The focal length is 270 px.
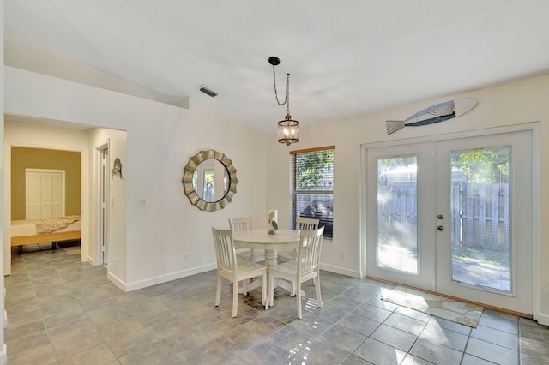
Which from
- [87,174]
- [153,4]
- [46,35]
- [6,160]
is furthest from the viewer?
[87,174]

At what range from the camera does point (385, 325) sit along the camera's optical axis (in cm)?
268

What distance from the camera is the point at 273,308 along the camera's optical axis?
3080 millimetres

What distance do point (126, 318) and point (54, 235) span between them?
433cm

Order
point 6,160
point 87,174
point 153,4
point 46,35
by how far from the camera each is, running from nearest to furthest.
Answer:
point 153,4, point 46,35, point 6,160, point 87,174

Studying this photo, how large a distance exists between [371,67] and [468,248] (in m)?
2.45

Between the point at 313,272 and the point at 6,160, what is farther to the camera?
the point at 6,160

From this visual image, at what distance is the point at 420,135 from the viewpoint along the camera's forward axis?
354 centimetres

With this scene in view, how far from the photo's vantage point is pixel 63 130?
4.90 meters

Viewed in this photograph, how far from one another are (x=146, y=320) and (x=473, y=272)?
12.4 ft

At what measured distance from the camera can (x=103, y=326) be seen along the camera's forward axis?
265 cm

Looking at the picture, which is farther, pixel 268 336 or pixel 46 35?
pixel 46 35

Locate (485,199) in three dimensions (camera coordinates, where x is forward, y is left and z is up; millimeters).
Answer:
(3107, -2461, -195)

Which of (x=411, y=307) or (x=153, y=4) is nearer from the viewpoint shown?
(x=153, y=4)

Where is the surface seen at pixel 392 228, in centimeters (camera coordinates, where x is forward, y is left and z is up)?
(388, -172, -67)

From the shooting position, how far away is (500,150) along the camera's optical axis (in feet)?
9.93

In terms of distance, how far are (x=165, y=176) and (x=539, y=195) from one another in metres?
4.54

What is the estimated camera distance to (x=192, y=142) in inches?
169

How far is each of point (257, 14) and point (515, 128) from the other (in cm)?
295

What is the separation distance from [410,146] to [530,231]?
1582 mm

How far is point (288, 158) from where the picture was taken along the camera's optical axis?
5.04 m

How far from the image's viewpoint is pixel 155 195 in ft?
12.7

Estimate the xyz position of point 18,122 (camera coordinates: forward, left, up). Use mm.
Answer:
(4504, 4337, 1010)
